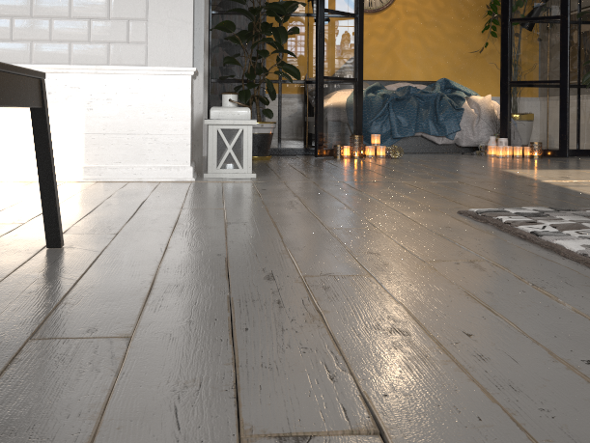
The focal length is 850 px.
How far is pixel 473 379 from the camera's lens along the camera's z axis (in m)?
1.18

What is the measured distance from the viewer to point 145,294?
1721 millimetres

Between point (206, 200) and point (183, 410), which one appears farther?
point (206, 200)

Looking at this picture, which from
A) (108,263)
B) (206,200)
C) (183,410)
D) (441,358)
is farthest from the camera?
(206,200)

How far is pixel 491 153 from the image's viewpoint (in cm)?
734

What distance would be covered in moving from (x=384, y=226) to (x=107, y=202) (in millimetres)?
1249

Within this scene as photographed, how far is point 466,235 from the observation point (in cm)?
252

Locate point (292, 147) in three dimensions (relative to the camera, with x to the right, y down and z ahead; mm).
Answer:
(-25, -639, 7347)

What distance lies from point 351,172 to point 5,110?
2059mm

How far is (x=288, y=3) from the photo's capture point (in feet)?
22.0

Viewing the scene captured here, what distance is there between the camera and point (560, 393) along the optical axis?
1.12m

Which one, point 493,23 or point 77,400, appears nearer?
point 77,400

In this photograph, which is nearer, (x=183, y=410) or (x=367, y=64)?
(x=183, y=410)

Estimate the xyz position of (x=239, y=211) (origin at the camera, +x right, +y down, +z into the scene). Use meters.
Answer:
(-0.20, -0.04, 3.13)

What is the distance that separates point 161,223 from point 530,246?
3.85 ft

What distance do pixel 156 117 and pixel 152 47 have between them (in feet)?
1.19

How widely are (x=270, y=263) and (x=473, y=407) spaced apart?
1.05 meters

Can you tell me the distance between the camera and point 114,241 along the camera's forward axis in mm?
2412

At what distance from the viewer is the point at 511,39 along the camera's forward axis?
7.35m

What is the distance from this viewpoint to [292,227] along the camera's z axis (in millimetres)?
2738

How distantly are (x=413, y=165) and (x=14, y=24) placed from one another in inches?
115

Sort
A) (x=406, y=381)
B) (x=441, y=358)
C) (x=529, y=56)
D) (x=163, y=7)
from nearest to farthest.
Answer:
1. (x=406, y=381)
2. (x=441, y=358)
3. (x=163, y=7)
4. (x=529, y=56)

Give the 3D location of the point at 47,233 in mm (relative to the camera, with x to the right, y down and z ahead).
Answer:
(-637, 26, 2275)
